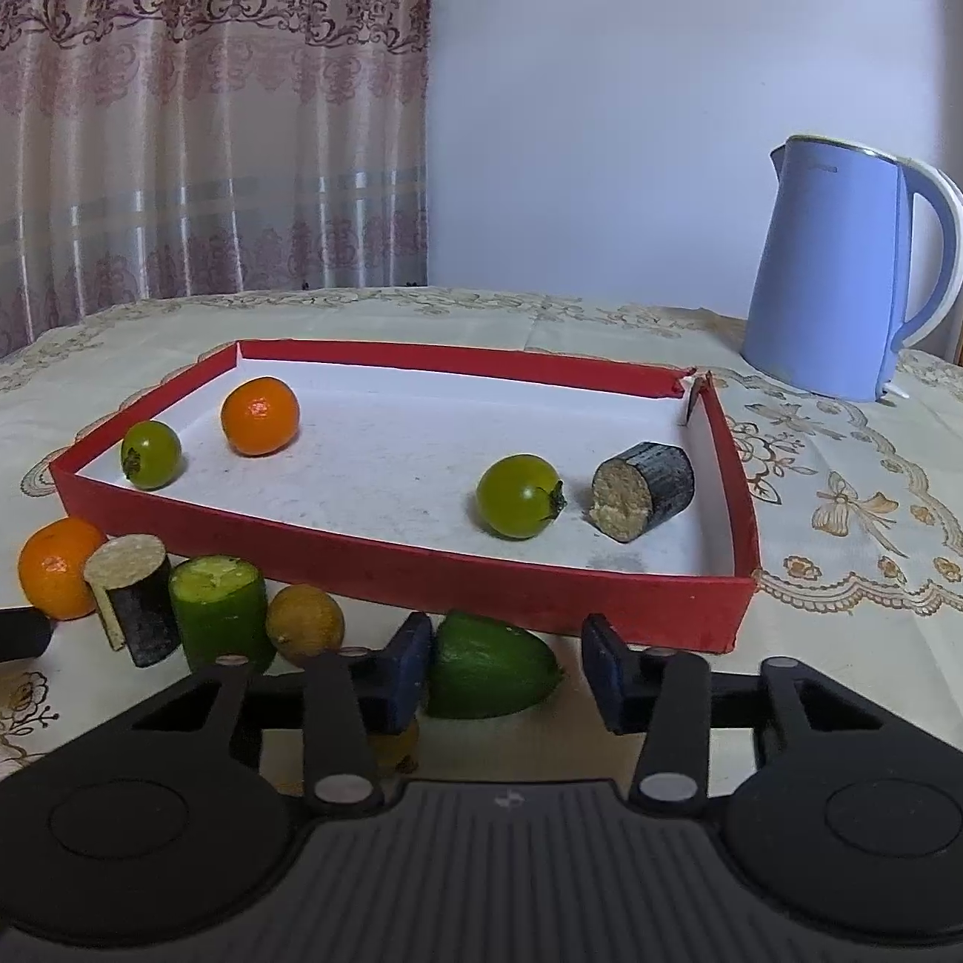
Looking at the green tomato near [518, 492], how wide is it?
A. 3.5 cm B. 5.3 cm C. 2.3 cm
A.
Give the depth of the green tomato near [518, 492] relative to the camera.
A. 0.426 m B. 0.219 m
B.
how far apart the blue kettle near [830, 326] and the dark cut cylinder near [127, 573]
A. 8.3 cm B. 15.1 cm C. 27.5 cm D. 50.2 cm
D.
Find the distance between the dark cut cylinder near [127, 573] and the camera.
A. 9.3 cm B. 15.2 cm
B.
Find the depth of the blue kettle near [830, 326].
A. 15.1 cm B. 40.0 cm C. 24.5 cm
B.
